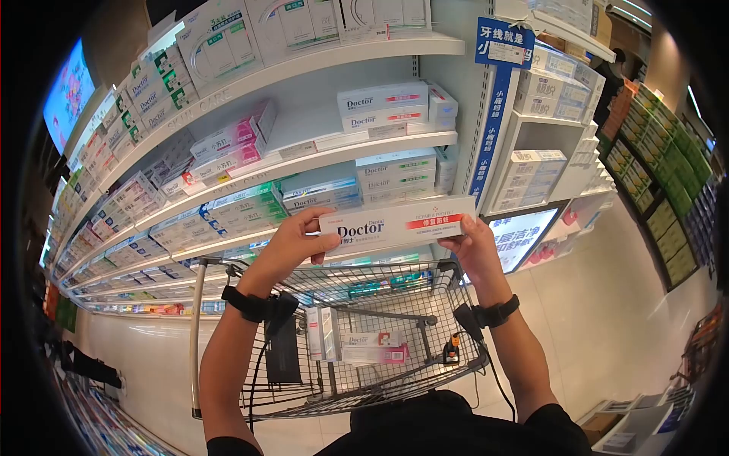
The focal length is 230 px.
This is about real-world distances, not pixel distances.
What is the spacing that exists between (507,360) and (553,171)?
59.1cm

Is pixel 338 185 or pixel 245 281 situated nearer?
pixel 245 281

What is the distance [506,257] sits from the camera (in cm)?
109.2

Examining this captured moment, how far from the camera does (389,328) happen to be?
34.91 inches

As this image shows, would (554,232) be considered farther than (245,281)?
Yes

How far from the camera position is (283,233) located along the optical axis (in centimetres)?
28.7

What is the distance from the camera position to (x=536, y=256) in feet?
4.123

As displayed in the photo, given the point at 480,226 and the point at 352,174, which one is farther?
the point at 352,174

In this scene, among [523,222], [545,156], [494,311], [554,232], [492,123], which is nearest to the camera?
[494,311]

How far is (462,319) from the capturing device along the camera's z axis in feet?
1.151

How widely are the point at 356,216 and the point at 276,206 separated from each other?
45.7 cm

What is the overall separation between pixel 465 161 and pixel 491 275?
0.390m

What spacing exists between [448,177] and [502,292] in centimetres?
46.5

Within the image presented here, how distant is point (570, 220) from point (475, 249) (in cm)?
119.2

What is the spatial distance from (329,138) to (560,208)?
96.1 cm

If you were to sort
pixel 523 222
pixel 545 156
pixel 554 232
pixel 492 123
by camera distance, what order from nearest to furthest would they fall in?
pixel 492 123
pixel 545 156
pixel 523 222
pixel 554 232

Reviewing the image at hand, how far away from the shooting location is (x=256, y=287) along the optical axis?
27.1 cm

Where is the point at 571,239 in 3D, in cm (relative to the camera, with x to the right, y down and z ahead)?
(132.2, 2.4, 116.9)

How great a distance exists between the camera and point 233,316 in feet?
0.828

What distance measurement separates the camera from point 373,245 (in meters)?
0.327

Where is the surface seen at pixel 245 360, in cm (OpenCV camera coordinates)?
(-18.6, 17.7, 26.1)

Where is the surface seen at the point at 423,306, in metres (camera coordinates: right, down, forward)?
(0.195, 0.286, 0.909)

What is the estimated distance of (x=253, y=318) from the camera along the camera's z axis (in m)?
0.270
